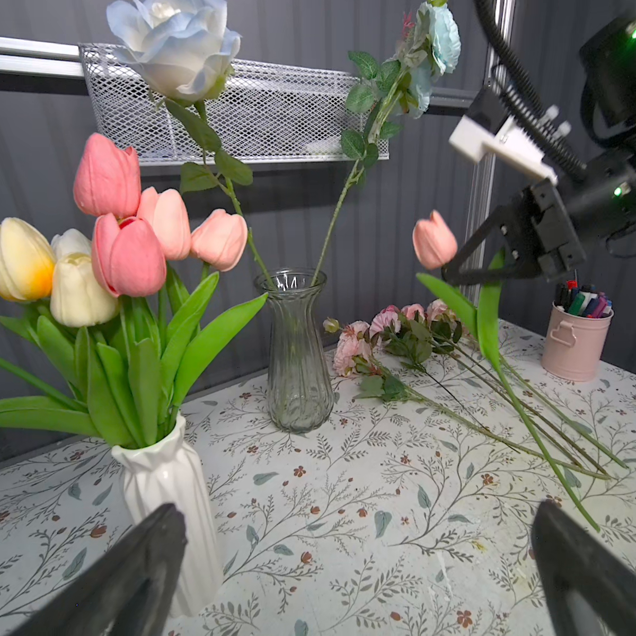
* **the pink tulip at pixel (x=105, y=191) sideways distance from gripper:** 0.15 meters left
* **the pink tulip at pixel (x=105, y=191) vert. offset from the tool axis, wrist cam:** 0.06 meters up
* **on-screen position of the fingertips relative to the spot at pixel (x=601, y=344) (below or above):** Below
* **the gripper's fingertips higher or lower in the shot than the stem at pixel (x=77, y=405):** Lower
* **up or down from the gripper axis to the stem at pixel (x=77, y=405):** Down
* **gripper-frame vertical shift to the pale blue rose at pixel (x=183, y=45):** 0.13 meters up
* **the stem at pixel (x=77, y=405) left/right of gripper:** Left
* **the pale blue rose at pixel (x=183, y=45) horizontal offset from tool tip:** 0.10 meters left
